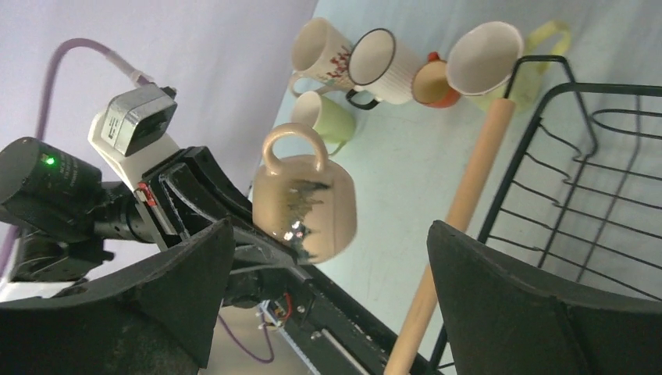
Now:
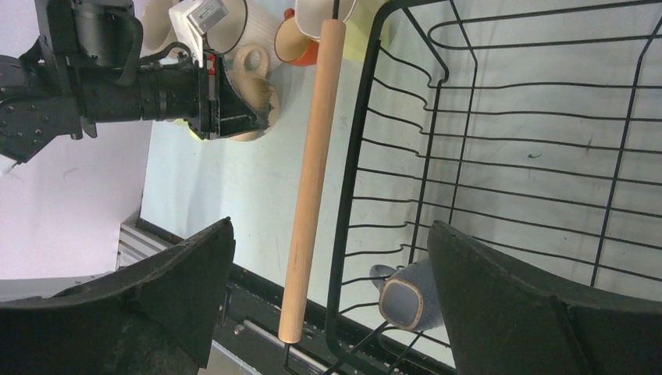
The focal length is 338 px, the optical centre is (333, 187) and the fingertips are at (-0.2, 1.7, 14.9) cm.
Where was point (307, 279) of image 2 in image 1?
[422, 331]
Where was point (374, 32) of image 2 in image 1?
[538, 110]
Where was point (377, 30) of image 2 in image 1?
[541, 107]
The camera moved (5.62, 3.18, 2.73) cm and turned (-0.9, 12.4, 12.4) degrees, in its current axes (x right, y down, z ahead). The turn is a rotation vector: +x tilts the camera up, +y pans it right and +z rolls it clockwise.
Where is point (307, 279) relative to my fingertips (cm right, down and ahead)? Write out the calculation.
In image 1: (422, 331)
Lens distortion: small
Without the rotation = (422, 331) rotated by (0.9, -12.4, -12.4) degrees = (374, 305)
Parallax in x = 374 - 307 = 67 px
Pixels from centre = 374 - 333 = 41 px
Depth = (focal length · move right - pixels from centre · move ahead) / parallax = (338 · 5.62 - 41 · 2.73) / 67 = (1899.56 - 111.93) / 67 = 1787.63 / 67 = 26.7 cm
Right of the camera = (x - centre x) · depth / focal length = (307 - 333) · 26.7 / 338 = -2.1 cm
Down from the camera = (y - centre y) · depth / focal length = (279 - 187) · 26.7 / 338 = 7.3 cm
Offset = (right, down, depth) - fingertips = (-2.1, 7.3, 26.7) - (-0.2, 1.7, 14.9) = (-1.9, 5.6, 11.8) cm
Is that point where the fingertips would close? no
